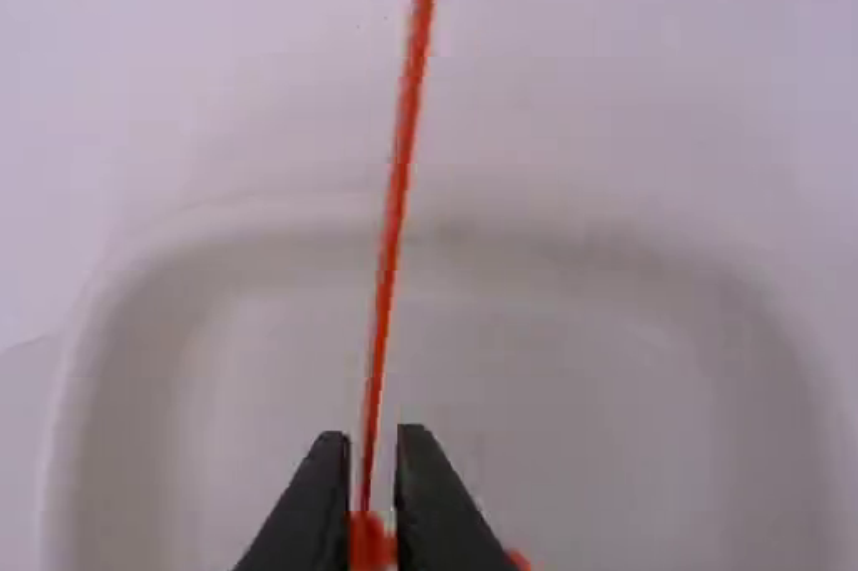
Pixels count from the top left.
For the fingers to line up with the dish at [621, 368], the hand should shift 0.07 meters to the right.
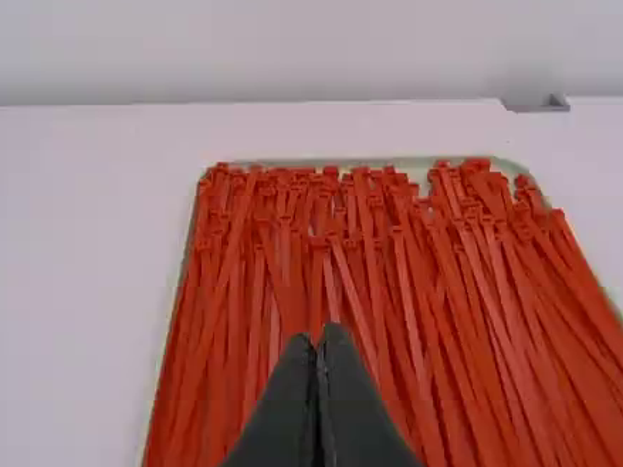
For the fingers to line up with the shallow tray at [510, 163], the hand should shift 0.16 meters to the right.
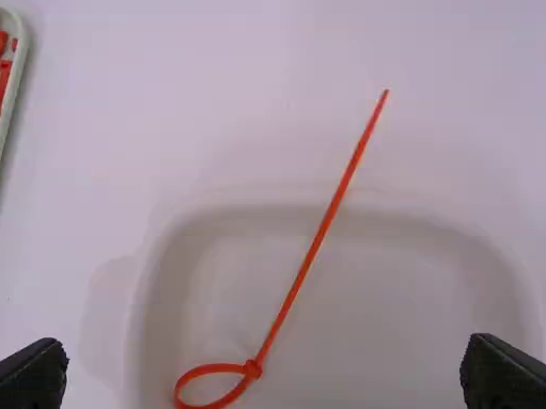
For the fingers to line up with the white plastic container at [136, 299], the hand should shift 0.06 meters to the left.
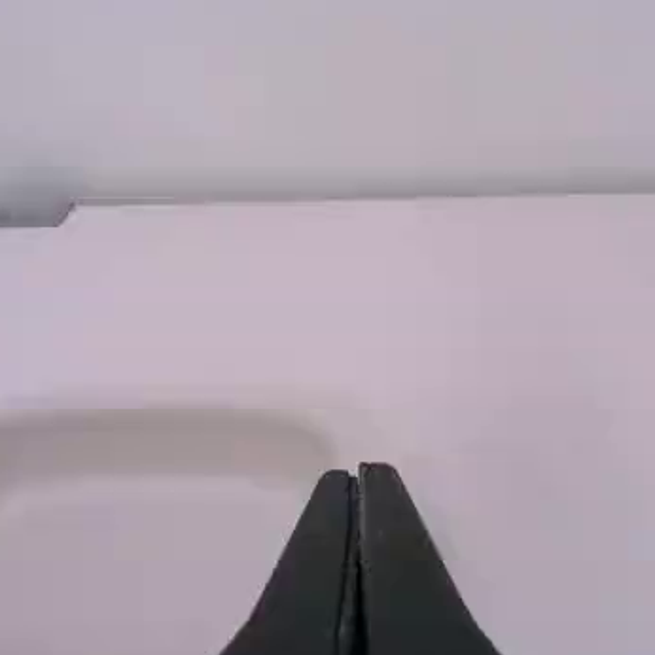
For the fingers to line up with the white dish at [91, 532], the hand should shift 0.11 meters to the left.
